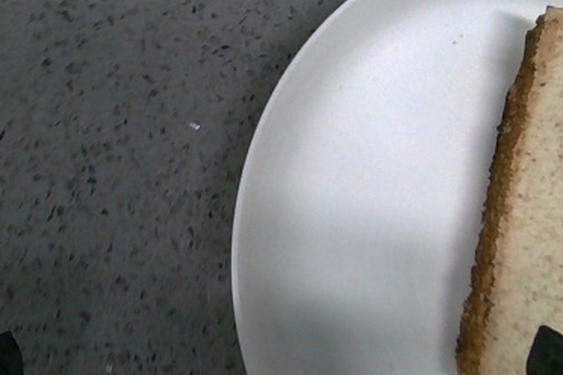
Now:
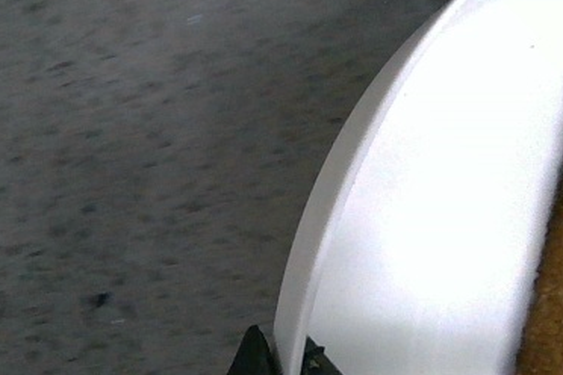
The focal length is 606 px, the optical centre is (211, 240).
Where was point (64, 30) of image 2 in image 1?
[223, 19]
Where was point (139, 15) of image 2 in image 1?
[279, 1]
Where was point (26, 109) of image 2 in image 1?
[201, 79]
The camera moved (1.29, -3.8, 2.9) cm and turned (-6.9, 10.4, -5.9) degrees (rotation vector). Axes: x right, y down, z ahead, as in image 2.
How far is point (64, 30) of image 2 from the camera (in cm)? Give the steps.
Match in image 1: (223, 19)
Lens distortion: small
Corrected for the turn = (223, 19) rotated by (6.9, -10.4, 5.9) degrees = (138, -74)
Disparity in y = -74 - 30 = -104 px
Pixels from centre = -74 - 240 = -314 px
Depth = (focal length * move down - pixels from centre * move ahead) / disparity = (606 * (-3.8) - (-314) * 2.9) / (-104) = (-2302.8 - (-910.6)) / (-104) = -1392.2 / (-104) = 13.4 cm
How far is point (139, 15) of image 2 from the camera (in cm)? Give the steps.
Match in image 1: (279, 1)
Lens distortion: small
Corrected for the turn = (279, 1) rotated by (6.9, -10.4, 5.9) degrees = (199, -83)
Disparity in y = -83 - 15 = -98 px
Pixels from centre = -83 - 240 = -323 px
Depth = (focal length * move down - pixels from centre * move ahead) / disparity = (606 * (-3.8) - (-323) * 2.9) / (-98) = (-2302.8 - (-936.7)) / (-98) = -1366.1 / (-98) = 13.9 cm
